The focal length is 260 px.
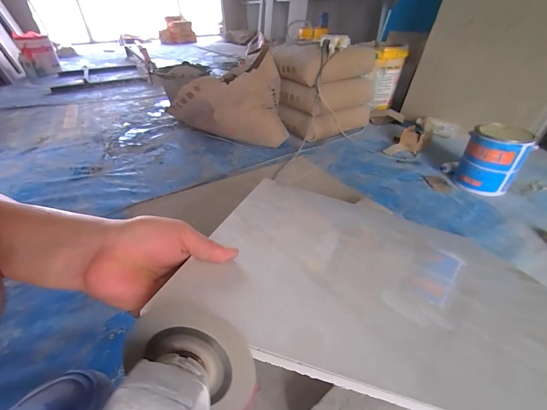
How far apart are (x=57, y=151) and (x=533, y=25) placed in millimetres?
2036

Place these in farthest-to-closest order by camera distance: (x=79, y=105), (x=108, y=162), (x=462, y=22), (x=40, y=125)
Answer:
(x=79, y=105) → (x=40, y=125) → (x=462, y=22) → (x=108, y=162)

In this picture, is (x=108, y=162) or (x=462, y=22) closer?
(x=108, y=162)

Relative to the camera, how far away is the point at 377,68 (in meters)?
1.580

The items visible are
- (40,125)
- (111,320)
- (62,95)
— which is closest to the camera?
(111,320)

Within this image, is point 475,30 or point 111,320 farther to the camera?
point 475,30

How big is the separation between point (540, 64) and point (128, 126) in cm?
192.8

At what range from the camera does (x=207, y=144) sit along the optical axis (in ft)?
4.251

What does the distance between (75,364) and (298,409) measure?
0.405 metres

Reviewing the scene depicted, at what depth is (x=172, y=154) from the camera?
1217mm

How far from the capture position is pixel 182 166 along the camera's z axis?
44.89 inches

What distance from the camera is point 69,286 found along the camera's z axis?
20.9 cm

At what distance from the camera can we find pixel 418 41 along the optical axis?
1.588m

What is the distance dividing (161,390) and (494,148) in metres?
1.057

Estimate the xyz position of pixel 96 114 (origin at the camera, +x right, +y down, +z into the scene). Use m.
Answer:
(-1.081, -0.554, 1.617)

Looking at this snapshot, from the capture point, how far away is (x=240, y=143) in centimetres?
126.8

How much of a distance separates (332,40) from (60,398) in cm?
144.3

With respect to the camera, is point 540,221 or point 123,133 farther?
point 123,133

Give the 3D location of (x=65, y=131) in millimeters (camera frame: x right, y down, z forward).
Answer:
(-1089, -387, 1386)

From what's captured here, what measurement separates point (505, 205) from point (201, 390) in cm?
106.5

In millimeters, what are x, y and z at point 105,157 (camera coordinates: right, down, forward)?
(-756, -215, 1187)

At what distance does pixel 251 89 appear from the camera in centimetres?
115.5

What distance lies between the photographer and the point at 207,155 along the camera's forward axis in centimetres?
118.2
